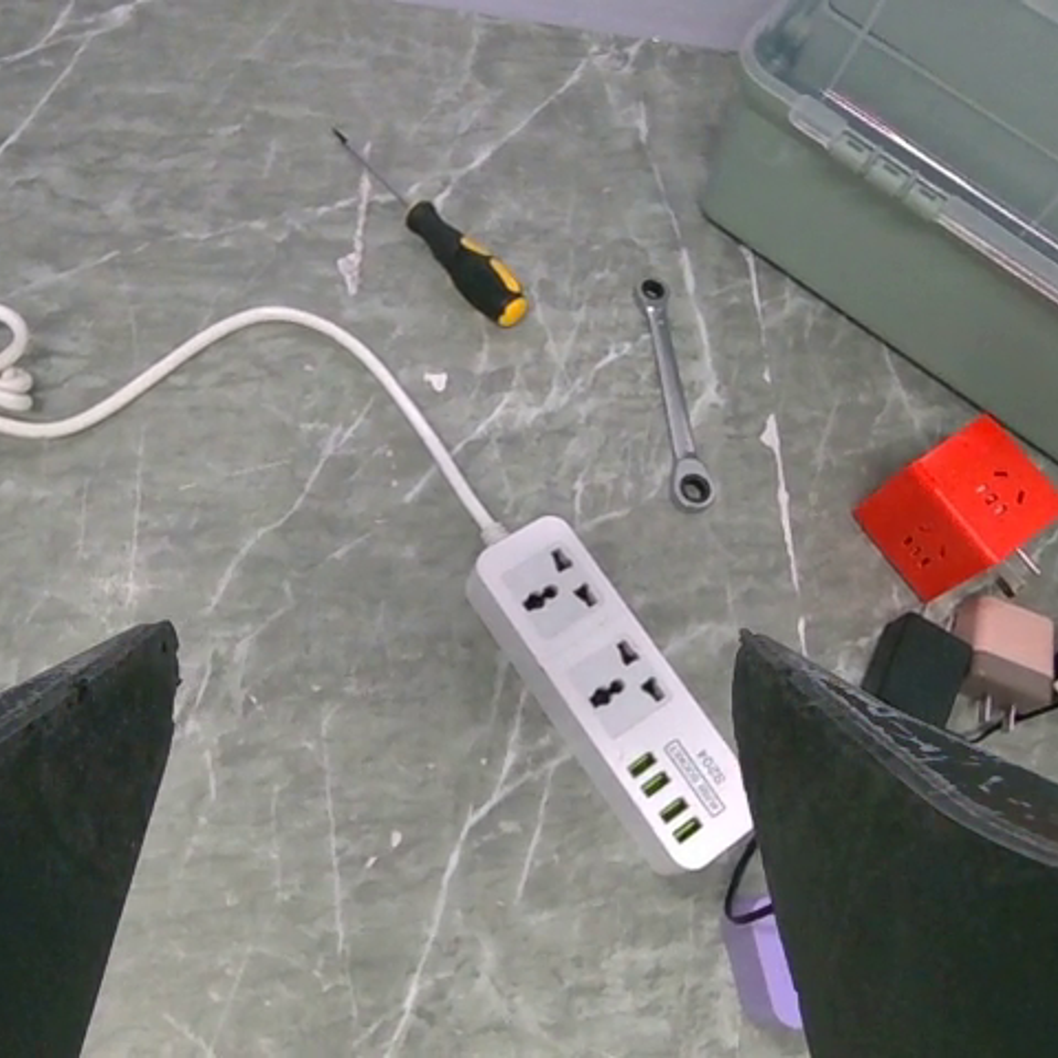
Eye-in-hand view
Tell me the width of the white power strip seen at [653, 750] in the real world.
55 mm.

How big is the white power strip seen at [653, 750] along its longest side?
158 mm.

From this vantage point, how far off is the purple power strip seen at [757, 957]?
370 mm.

